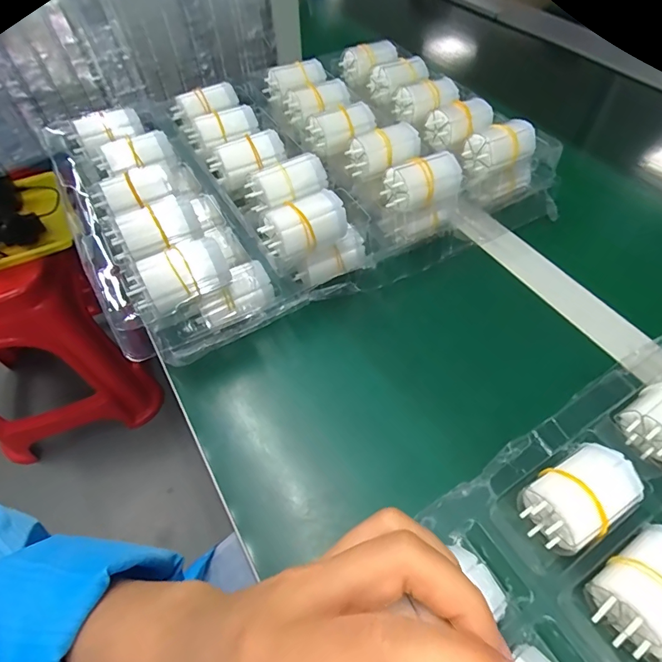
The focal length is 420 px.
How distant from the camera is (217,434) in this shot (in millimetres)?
284

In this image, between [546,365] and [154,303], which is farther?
[546,365]

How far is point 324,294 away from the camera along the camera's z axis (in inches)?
13.24

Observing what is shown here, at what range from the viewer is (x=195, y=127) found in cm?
36.4

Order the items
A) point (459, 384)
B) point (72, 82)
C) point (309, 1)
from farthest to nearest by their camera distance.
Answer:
1. point (309, 1)
2. point (72, 82)
3. point (459, 384)

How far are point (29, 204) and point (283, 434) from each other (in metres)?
0.601

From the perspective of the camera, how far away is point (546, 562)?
23.5 cm

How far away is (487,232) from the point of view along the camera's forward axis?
0.393 meters

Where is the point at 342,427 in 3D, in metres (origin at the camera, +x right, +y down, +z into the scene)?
(0.008, 0.066, 0.285)

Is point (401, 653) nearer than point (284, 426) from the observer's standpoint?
Yes

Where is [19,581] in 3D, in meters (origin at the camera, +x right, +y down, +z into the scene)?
(-0.158, 0.127, 0.212)

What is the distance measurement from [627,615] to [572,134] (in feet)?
3.801

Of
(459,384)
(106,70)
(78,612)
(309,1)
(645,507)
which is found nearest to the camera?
(78,612)

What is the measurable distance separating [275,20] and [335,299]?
1.370ft

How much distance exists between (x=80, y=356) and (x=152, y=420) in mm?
229

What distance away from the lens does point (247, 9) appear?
49.1 centimetres

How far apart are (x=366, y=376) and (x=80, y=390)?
0.918 metres

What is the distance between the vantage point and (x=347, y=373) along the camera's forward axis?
0.309m

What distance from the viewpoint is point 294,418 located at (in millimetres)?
288

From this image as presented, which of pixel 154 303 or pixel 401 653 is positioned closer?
pixel 401 653

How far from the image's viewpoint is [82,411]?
2.665 feet

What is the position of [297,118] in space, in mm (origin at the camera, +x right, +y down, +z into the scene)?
(-32, -206, 405)

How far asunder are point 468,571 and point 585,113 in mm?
1182
